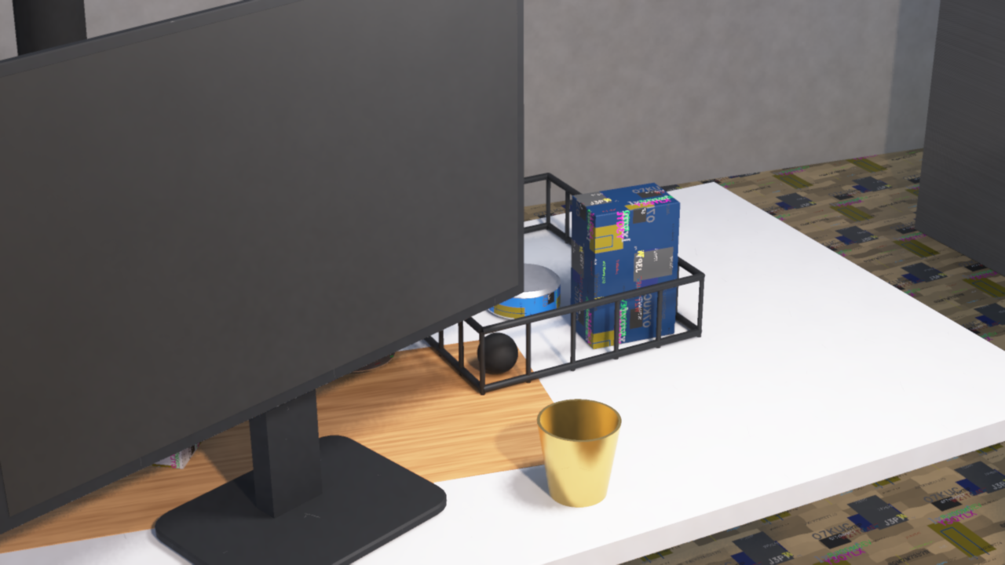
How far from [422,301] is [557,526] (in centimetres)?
23.3

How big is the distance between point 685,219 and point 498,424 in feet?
1.839

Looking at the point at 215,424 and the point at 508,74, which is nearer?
the point at 215,424

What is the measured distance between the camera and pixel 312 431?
1391 millimetres

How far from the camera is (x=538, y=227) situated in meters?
1.969

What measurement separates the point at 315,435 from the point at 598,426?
0.257 m

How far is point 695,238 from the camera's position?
6.418 feet

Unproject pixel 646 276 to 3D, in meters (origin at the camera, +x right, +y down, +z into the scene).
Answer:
(0.152, -0.006, 1.678)

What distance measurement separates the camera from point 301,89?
4.108ft

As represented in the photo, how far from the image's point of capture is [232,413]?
1301mm

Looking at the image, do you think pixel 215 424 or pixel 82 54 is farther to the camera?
pixel 215 424

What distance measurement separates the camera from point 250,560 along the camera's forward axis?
1332 mm

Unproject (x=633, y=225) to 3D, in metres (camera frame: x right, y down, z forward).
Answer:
(0.136, -0.059, 1.645)

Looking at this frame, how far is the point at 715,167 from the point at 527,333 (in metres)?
2.904

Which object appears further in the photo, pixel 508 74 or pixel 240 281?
pixel 508 74

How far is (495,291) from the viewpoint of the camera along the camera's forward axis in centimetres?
150.1

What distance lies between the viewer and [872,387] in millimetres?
1615
